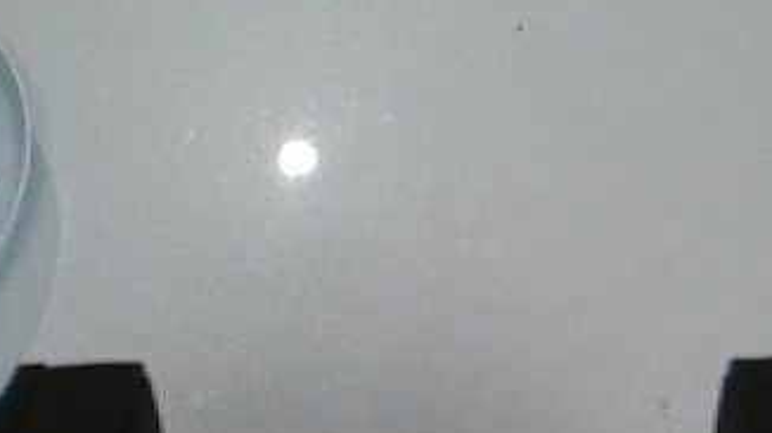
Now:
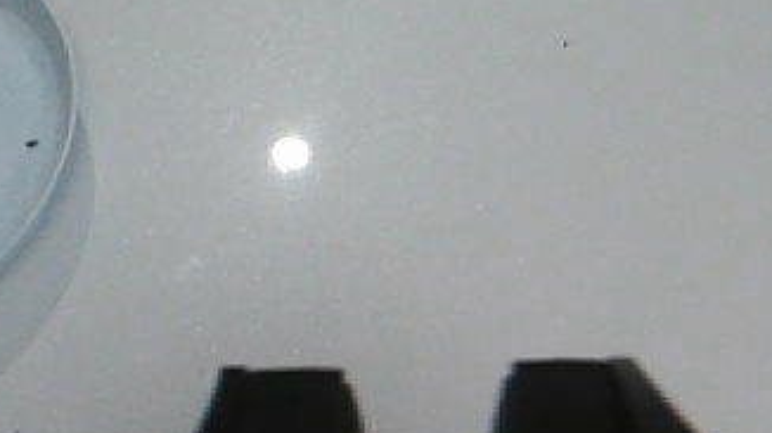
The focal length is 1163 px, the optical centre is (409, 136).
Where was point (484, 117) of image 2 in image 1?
[449, 111]
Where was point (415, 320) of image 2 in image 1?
[394, 324]
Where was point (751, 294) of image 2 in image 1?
[733, 266]
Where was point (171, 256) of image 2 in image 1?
[143, 283]
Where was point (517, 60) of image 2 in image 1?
[479, 50]
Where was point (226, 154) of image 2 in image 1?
[191, 174]
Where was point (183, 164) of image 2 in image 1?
[148, 188]
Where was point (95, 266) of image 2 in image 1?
[67, 299]
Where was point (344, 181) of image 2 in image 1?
[312, 189]
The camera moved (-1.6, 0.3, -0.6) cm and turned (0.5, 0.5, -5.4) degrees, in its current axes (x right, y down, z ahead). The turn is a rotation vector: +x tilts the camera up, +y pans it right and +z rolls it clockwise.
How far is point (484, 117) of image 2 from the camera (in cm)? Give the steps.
In image 1: (449, 111)
Lens distortion: small
Corrected for the turn = (449, 111) rotated by (-0.5, -0.5, 5.4) degrees = (441, 125)
Parallax in x = 441 - 484 = -43 px
Pixels from centre = 441 - 409 = 32 px
Depth = (focal length · move right - pixels from centre · move ahead) / parallax = (1163 · (-1.6) - 32 · (-0.6)) / (-43) = (-1860.8 - (-19.2)) / (-43) = -1841.6 / (-43) = 42.8 cm
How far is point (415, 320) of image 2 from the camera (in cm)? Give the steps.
In image 1: (394, 324)
Lens distortion: small
Corrected for the turn = (394, 324) rotated by (-0.5, -0.5, 5.4) degrees = (366, 332)
Parallax in x = 366 - 415 = -49 px
Pixels from centre = 366 - 409 = -43 px
Depth = (focal length · move right - pixels from centre · move ahead) / parallax = (1163 · (-1.6) - (-43) · (-0.6)) / (-49) = (-1860.8 - 25.8) / (-49) = -1886.6 / (-49) = 38.5 cm
